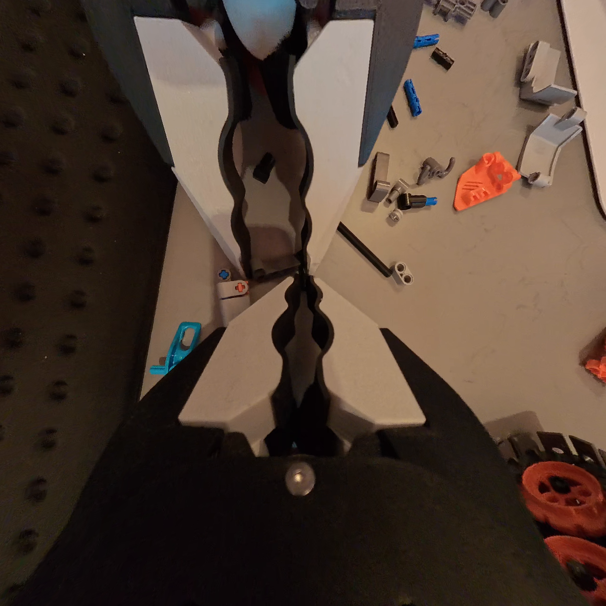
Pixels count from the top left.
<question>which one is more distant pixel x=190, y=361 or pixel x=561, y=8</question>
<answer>pixel x=561, y=8</answer>
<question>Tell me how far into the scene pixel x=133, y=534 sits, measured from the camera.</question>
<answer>approx. 1.7 inches</answer>
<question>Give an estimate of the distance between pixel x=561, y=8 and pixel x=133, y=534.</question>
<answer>approx. 14.6 inches</answer>
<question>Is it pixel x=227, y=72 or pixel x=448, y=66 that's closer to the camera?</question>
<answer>pixel x=227, y=72</answer>
